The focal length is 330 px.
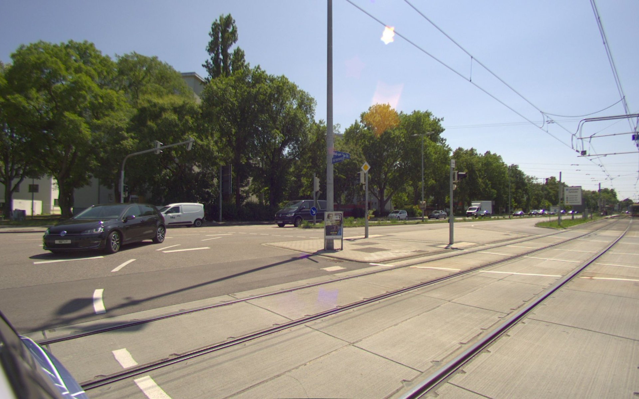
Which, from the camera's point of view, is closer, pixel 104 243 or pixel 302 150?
pixel 104 243

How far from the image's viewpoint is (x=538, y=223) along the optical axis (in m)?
33.5

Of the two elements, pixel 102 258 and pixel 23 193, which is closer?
pixel 102 258

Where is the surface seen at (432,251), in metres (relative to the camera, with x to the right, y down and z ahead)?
(4.07, 1.79, 11.43)

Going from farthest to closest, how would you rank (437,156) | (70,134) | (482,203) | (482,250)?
(482,203)
(437,156)
(70,134)
(482,250)

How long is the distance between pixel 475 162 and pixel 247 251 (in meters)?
78.4

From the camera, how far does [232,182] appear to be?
119 ft

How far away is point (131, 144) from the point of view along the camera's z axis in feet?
86.2

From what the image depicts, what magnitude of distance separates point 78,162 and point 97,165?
27.8ft

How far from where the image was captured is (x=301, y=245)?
40.2ft

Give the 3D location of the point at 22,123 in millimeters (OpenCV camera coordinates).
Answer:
(-25862, -6439, 29399)

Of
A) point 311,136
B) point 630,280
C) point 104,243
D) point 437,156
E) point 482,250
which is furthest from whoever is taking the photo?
point 437,156

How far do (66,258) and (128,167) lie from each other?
82.2ft

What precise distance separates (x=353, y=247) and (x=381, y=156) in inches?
1756

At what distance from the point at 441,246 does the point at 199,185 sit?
26.4 m

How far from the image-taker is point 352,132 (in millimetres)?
55436

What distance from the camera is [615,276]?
7322 millimetres

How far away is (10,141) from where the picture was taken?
36.7 metres

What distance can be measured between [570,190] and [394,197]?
29745 millimetres

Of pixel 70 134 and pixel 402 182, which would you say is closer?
pixel 70 134

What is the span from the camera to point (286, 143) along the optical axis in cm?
3792

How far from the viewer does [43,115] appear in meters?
37.4

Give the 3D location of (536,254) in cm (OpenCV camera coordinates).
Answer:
(737, 181, 1101)
